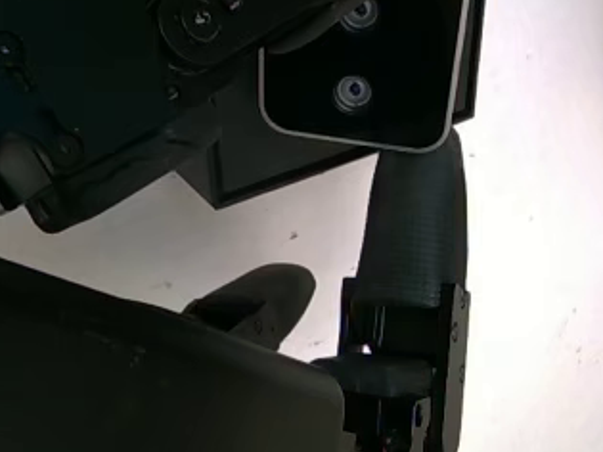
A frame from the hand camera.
<question>What's the length of the vector from the point at <136, 89> to the point at <582, 192>? (Unit: mm) No need to be exact. Digits only.</question>
<answer>304</answer>
<question>Tell me the distance between the point at <487, 148> and the point at <538, 158>. (Unit: mm) No need to be exact. Digits only.</question>
<answer>35</answer>
<question>Distance of the point at <538, 158> from the lens? (Unit: mm) No need to be exact. Digits only.</question>
<answer>316</answer>
<question>How far away from the viewer does the point at <487, 148> sit? (Unit: mm) No need to be exact. Digits only.</question>
<answer>294</answer>
